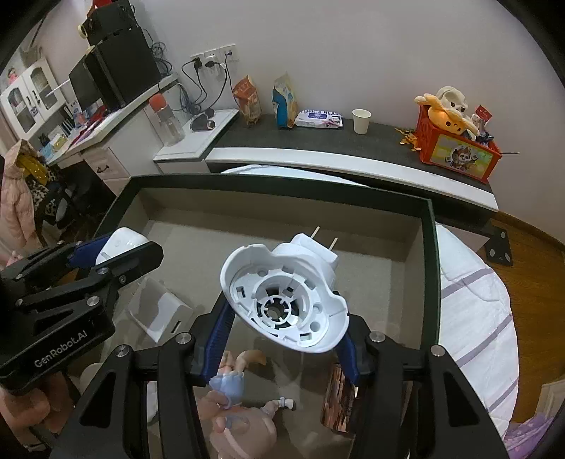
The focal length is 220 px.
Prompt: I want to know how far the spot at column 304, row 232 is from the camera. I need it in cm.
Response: Its depth is about 18.3 centimeters.

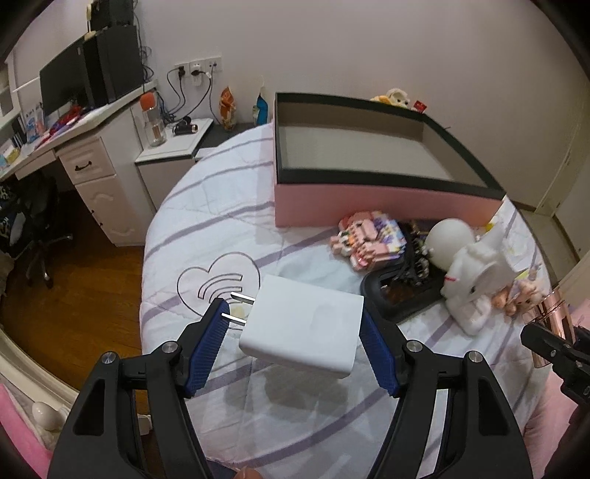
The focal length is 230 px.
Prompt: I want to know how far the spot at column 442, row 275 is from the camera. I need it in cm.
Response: Its depth is about 15.9 centimeters.

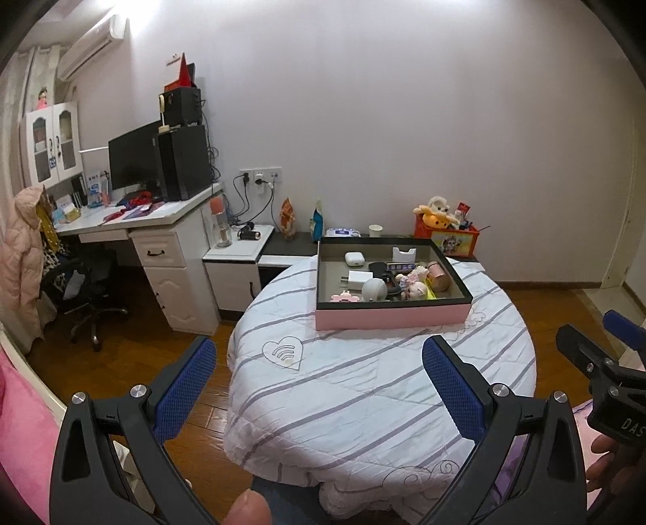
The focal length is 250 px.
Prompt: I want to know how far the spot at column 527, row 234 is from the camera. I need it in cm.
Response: Its depth is about 132.3 centimeters.

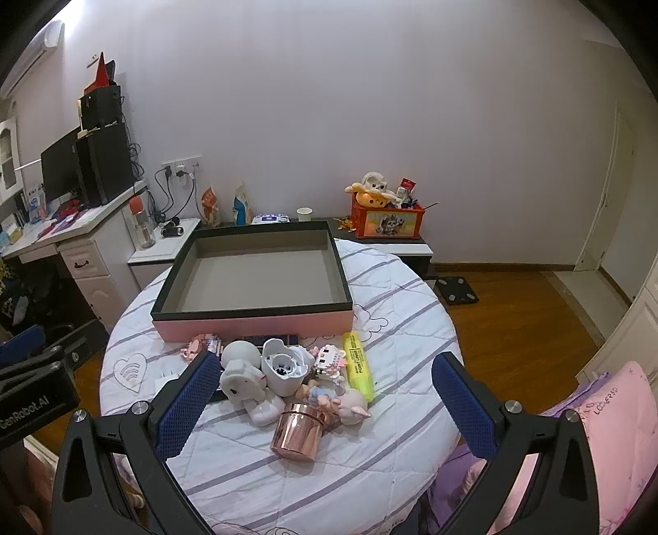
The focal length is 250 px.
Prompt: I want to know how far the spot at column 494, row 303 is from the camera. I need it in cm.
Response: Its depth is about 143.8 centimeters.

